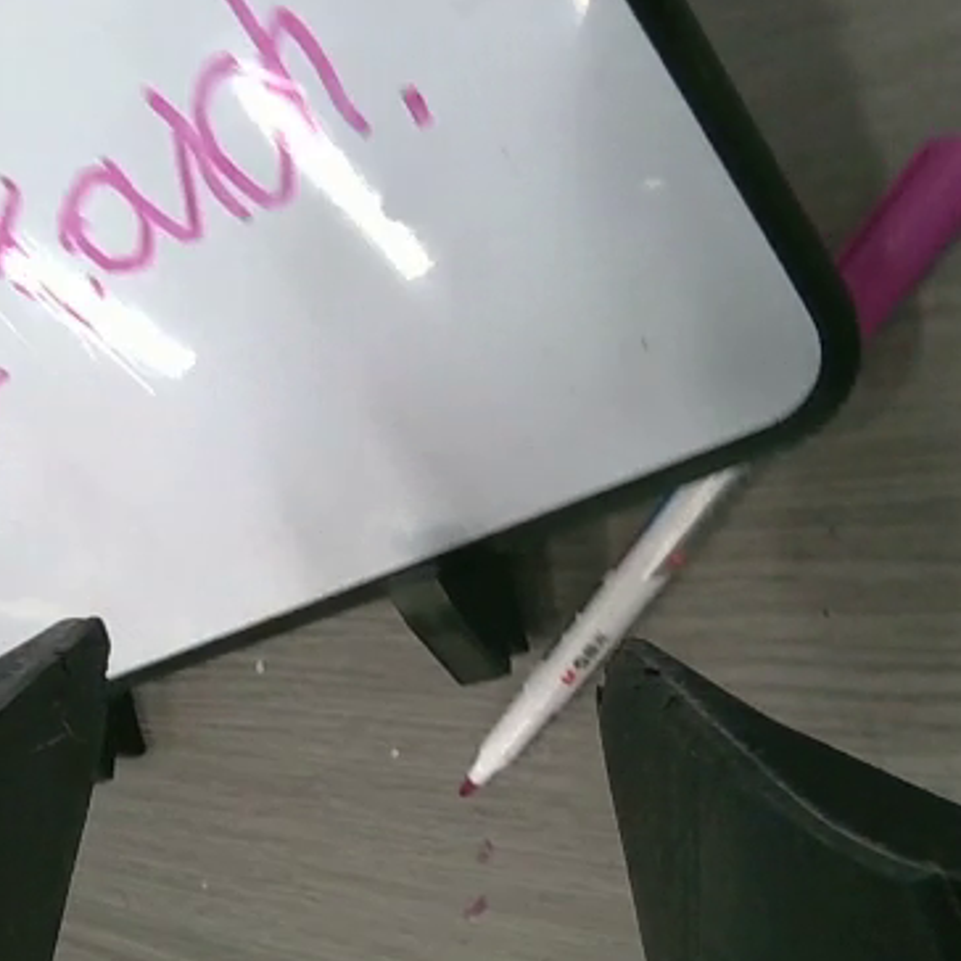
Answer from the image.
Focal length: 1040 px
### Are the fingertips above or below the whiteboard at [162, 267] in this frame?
below

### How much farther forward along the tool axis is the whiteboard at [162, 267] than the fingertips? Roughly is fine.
0.08 m

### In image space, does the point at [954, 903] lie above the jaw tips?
no

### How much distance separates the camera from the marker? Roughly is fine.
0.17 m

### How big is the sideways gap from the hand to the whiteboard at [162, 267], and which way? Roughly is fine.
left by 0.04 m

